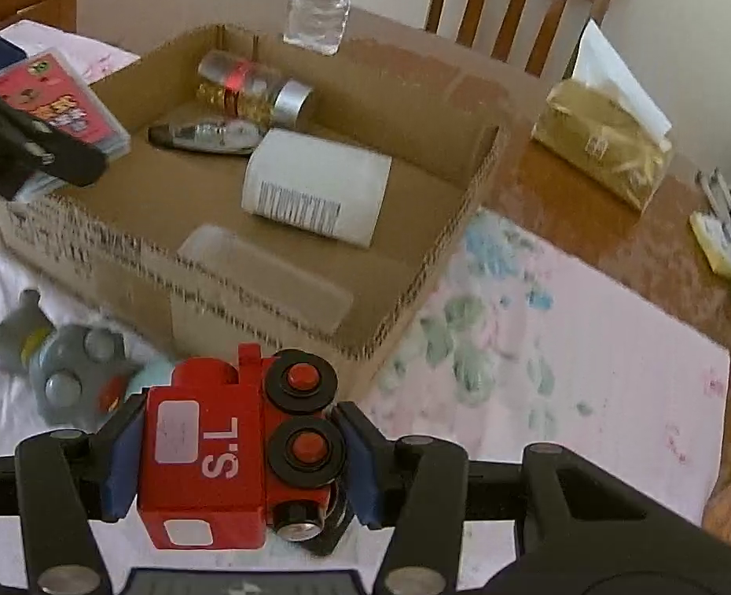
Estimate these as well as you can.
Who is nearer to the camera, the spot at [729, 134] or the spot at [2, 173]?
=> The spot at [2, 173]
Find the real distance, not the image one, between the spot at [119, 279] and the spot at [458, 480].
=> Roughly 9.5 inches
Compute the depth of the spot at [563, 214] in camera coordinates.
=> Roughly 19.0 inches
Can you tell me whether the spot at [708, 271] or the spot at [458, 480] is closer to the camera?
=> The spot at [458, 480]
